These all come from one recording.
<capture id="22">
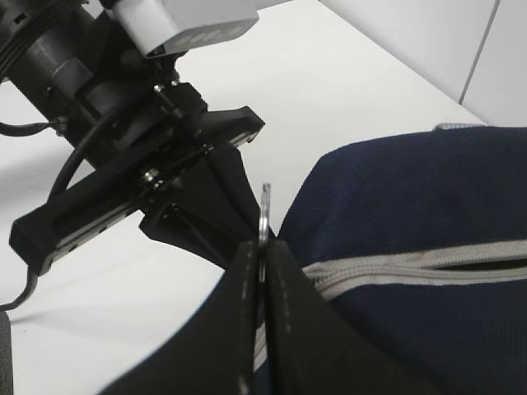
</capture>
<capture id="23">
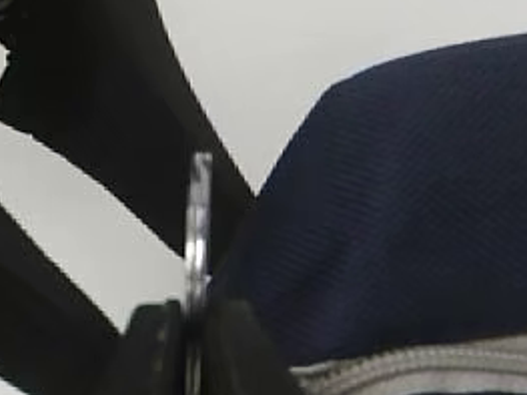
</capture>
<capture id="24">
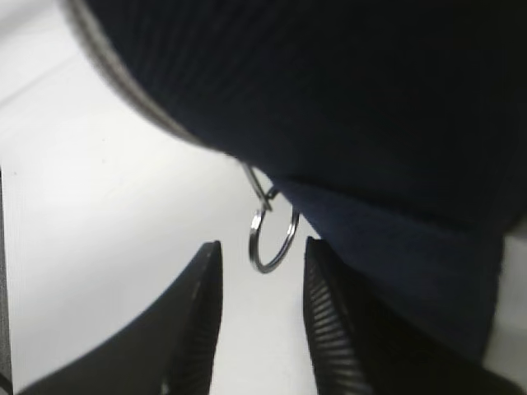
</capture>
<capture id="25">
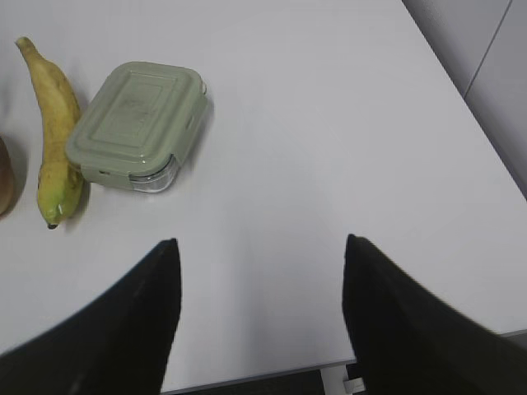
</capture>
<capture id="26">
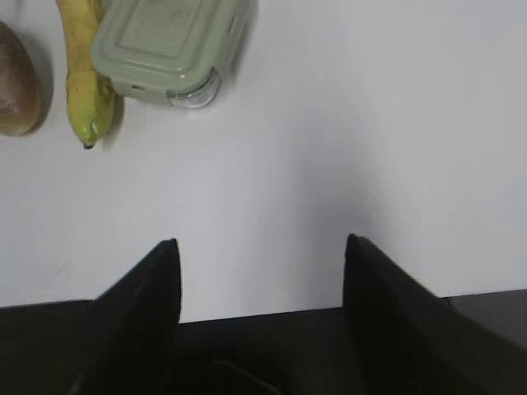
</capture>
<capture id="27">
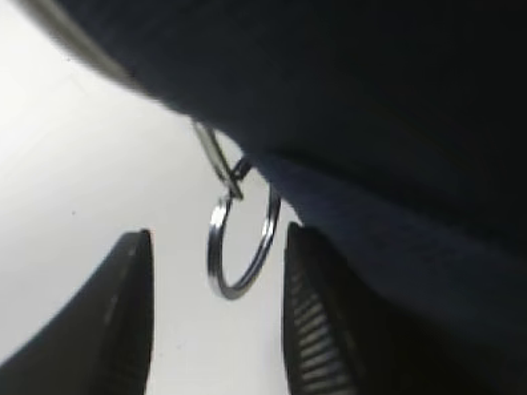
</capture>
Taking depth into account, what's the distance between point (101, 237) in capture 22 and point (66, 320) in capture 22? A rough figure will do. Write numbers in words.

ten centimetres

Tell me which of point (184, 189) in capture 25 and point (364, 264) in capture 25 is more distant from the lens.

point (184, 189) in capture 25

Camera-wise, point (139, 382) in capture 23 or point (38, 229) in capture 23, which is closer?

point (139, 382) in capture 23

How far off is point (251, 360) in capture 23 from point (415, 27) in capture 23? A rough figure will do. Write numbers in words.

forty-nine centimetres

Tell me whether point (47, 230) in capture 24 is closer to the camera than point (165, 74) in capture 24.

nope

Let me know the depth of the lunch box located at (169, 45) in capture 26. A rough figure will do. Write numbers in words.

thirty-one centimetres

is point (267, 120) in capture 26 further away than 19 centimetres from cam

yep

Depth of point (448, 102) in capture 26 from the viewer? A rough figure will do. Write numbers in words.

thirty-four centimetres

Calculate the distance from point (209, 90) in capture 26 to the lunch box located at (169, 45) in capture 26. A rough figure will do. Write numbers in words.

four centimetres

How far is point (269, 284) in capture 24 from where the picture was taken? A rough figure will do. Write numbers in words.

eighteen centimetres

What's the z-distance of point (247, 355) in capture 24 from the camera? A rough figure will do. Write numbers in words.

seventeen centimetres

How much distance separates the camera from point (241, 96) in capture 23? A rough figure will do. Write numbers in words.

fifty-three centimetres

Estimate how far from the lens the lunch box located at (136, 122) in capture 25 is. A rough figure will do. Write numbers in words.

thirty-eight centimetres

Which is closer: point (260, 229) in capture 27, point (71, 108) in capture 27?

point (260, 229) in capture 27

